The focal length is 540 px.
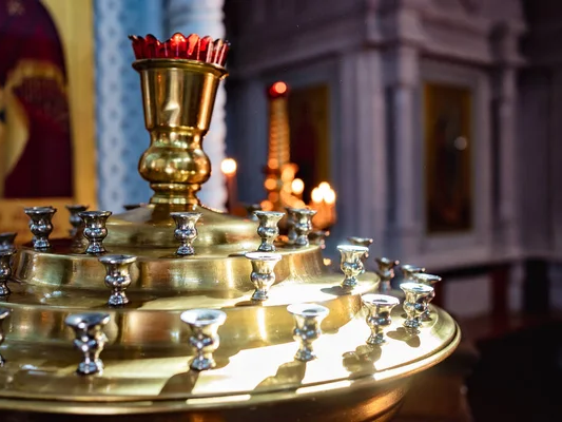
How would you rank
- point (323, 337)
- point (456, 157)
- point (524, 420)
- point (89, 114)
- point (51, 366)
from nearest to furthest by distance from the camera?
point (51, 366), point (323, 337), point (89, 114), point (524, 420), point (456, 157)

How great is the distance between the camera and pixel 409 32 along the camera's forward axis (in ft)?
20.4

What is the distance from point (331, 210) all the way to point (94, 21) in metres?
2.22

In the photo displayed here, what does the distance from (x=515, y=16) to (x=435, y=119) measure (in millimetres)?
2222

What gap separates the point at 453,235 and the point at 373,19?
9.95ft

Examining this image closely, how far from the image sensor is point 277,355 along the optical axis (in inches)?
35.4

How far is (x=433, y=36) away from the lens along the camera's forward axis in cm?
683

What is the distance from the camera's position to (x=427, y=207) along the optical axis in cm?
699

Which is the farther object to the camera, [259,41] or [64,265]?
[259,41]

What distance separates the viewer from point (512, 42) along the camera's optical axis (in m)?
7.65

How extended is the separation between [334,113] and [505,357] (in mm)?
3457

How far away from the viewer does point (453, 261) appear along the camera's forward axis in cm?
704

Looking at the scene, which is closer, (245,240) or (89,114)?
(245,240)

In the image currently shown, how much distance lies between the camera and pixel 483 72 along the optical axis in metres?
7.77

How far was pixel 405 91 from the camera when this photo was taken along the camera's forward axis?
634 centimetres

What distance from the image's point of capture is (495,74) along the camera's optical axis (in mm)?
7823

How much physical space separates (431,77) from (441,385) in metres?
5.49

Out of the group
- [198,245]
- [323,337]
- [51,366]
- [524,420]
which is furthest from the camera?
[524,420]

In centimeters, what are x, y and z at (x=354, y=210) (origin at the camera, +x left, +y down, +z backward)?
(-89, -1, -649)

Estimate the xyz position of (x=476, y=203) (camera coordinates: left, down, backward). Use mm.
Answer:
(-2782, -113, -7706)

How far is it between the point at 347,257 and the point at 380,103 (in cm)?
549

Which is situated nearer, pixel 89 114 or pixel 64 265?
pixel 64 265

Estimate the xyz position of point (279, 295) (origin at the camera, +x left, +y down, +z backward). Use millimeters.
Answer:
(2, 169, -1069)
